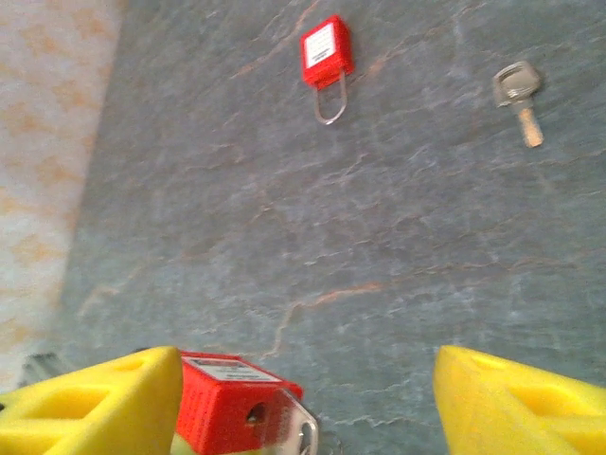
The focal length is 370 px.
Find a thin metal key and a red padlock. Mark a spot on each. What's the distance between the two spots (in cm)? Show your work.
Thin metal key: pixel (516, 81), depth ≈ 21.4 cm
Red padlock: pixel (327, 59), depth ≈ 29.1 cm
Difference in the image plane ≈ 11.6 cm
Depth difference = 29.1 − 21.4 = 7.7 cm
Total distance = √(difference in the image plane² + depth difference²) = √(11.6² + 7.7²) = 13.9 cm
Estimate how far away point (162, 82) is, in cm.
50.6
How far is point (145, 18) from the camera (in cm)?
58.8
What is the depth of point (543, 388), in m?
0.071
